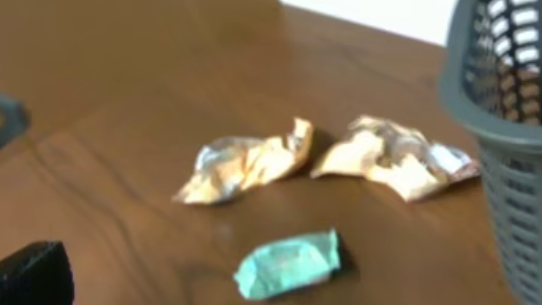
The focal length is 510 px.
Prompt: Farther one, the surface at (x=429, y=218) or the surface at (x=519, y=56)? Tell me briefly.
Response: The surface at (x=429, y=218) is the more distant one.

Prompt: So is the surface at (x=282, y=231) further from the camera than 100 cm, would you say?
Response: no

Prompt: Where along the depth axis is the surface at (x=294, y=109), counting from the camera? Tell me briefly.
Response: Close to 85.7 cm.

Prompt: Camera-to-surface at (x=133, y=198) range? Tell me briefly.
Response: The camera is 80.2 cm from the surface at (x=133, y=198).

Prompt: Please determine how far apart the surface at (x=78, y=231) and the surface at (x=519, y=56) are. Tell me briefly.
Response: My estimate is 63.3 cm.

